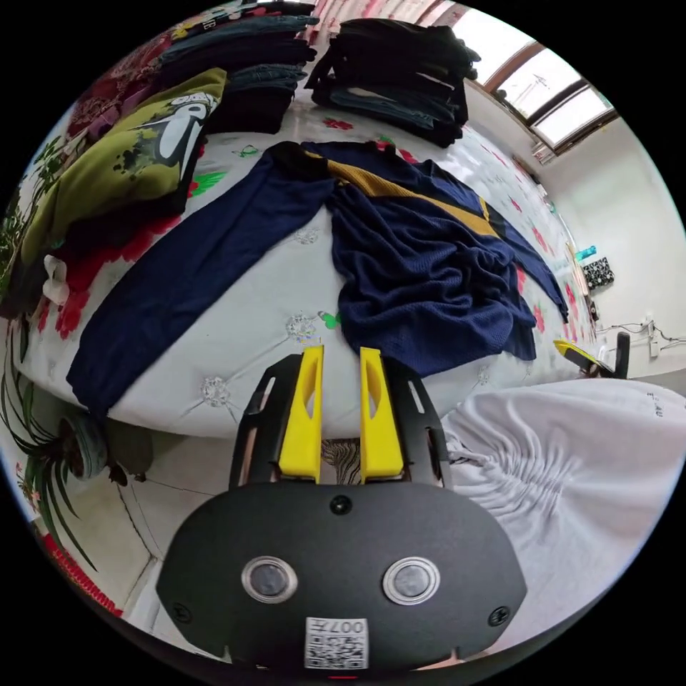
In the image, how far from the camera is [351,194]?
0.23 m

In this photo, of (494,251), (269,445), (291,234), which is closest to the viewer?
(269,445)

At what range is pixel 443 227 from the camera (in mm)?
252

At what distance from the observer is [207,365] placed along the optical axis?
170mm

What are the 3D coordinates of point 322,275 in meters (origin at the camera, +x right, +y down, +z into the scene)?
(-0.026, -0.083, 0.221)

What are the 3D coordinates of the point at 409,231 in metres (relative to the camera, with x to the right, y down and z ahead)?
(0.093, -0.167, 0.252)

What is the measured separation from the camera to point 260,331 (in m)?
0.19

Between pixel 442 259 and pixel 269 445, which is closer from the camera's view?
pixel 269 445

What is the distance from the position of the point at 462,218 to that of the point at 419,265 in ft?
0.76

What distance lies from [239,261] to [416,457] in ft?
0.77

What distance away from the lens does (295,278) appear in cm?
21.2

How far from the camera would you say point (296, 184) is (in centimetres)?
21.8

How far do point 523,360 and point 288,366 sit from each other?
0.43 meters

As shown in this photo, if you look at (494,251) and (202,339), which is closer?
(202,339)

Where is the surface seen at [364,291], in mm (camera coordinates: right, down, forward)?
(22, -63, 218)

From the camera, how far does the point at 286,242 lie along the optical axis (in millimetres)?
217

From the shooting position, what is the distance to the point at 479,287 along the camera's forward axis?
10.28 inches

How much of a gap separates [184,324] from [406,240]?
295 millimetres

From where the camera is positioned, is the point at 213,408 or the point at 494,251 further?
the point at 494,251

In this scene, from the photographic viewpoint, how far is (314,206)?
0.731 feet

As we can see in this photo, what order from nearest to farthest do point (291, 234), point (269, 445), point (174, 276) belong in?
point (269, 445) → point (174, 276) → point (291, 234)

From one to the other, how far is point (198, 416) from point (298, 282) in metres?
0.18

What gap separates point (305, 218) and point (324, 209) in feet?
0.12
